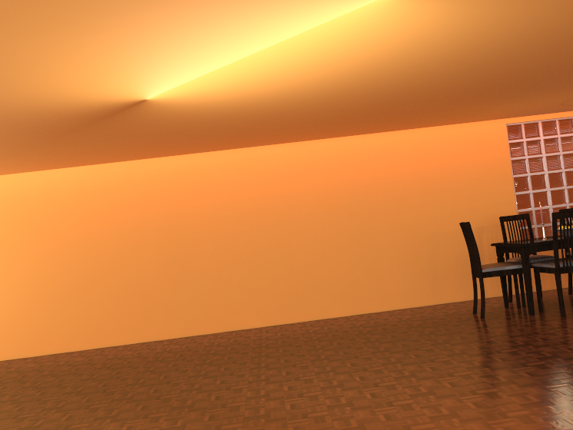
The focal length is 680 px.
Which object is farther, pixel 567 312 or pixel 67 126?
pixel 567 312

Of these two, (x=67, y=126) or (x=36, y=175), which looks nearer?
(x=67, y=126)

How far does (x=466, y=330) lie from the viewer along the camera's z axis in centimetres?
507

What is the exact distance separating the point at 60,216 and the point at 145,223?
2.68 feet

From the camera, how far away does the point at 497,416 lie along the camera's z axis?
2.90 metres

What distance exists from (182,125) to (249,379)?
1.78m

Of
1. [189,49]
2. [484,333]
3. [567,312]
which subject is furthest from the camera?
[567,312]

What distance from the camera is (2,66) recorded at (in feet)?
9.34

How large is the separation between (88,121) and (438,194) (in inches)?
148

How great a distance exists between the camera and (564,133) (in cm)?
684

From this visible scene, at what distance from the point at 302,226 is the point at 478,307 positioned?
6.04ft

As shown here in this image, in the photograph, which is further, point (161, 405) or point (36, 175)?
point (36, 175)

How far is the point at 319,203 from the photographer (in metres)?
6.73

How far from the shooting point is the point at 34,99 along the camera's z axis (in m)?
3.48

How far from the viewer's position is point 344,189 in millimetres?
6744

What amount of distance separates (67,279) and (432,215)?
142 inches

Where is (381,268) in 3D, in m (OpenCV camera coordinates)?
(0.94, 0.53, 6.73)

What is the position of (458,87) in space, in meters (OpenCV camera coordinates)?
(1.15, -0.85, 4.51)

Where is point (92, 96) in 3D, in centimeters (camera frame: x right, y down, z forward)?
(-100, -61, 356)

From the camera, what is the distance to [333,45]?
10.2 ft

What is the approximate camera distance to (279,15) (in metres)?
2.59

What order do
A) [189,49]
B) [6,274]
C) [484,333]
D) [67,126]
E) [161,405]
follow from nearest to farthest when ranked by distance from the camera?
1. [189,49]
2. [161,405]
3. [67,126]
4. [484,333]
5. [6,274]

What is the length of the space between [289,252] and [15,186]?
2.71 metres
